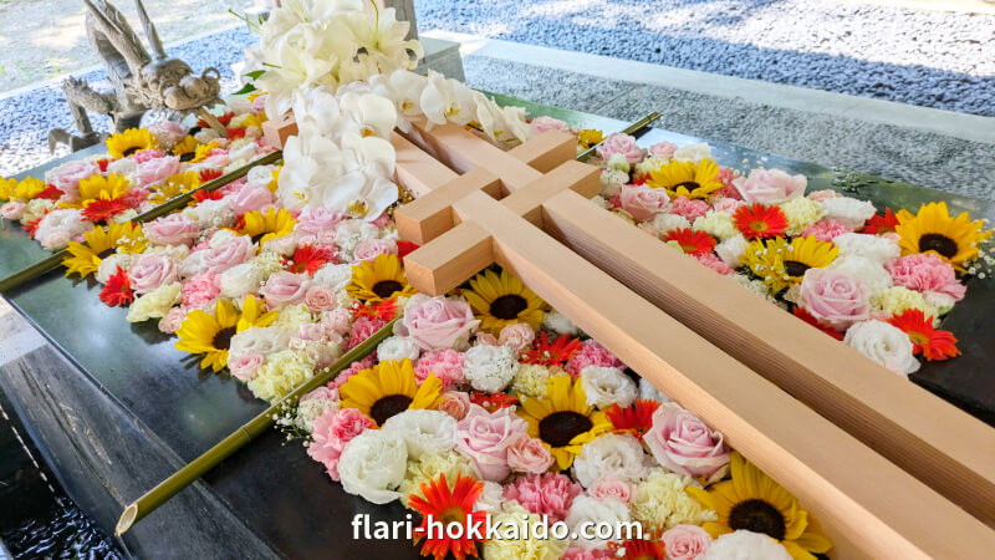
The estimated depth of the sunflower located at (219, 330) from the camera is 81.6 cm.
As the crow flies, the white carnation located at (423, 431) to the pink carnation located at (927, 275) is 49.3 cm.
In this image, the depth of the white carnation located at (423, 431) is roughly 67.1 cm.
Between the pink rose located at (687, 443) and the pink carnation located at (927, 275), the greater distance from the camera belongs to the pink carnation.
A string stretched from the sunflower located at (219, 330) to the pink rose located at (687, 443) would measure 47.7 cm.
